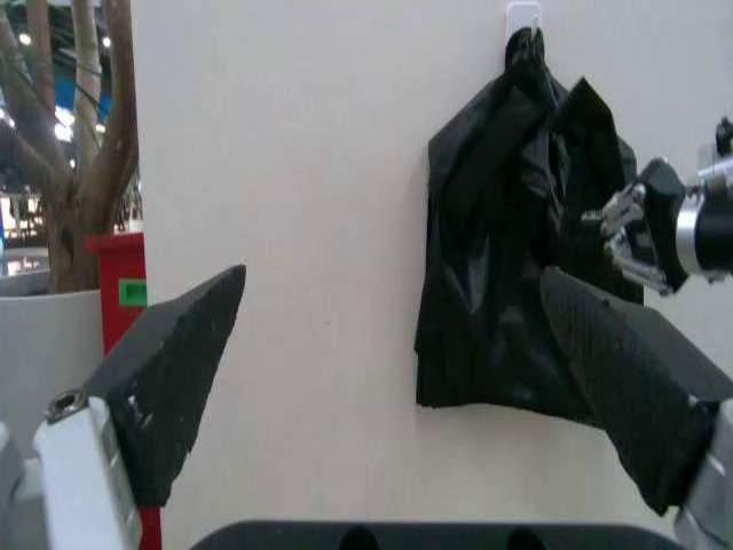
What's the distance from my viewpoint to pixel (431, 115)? The camera is 54.4 cm from pixel (431, 115).
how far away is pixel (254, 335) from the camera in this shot Close to 57.0 cm.
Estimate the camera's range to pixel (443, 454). It's 60.1 cm away.
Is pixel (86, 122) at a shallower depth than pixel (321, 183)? no
